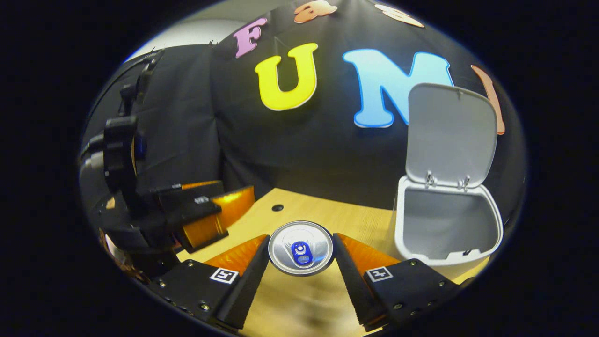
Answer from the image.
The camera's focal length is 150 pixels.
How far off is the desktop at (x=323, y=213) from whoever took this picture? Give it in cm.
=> About 62.6 centimetres
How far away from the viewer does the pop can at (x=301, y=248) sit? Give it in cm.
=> About 12.3 centimetres
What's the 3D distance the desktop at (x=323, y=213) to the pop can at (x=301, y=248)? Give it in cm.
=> About 52.1 centimetres
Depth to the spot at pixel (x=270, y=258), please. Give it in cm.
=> About 12.1 centimetres
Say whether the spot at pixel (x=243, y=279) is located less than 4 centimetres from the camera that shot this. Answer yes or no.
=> No
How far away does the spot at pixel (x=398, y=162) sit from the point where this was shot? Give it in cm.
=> About 41.1 centimetres
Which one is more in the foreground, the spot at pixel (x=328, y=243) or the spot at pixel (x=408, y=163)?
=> The spot at pixel (x=328, y=243)
